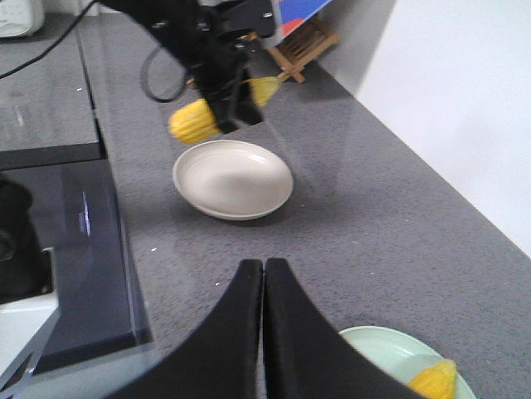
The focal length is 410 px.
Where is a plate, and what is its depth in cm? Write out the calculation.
Location: (235, 180)
Endpoints: (173, 179), (292, 179)
Span in pixels = 292 - 173 = 119 px
Actual span: about 19.3 cm
Depth = focal length * actual span / span in pixels = 410 * 19.3 / 119 = 66.5 cm
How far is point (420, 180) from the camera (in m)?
0.786
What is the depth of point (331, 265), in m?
0.594
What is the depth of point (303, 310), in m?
0.087
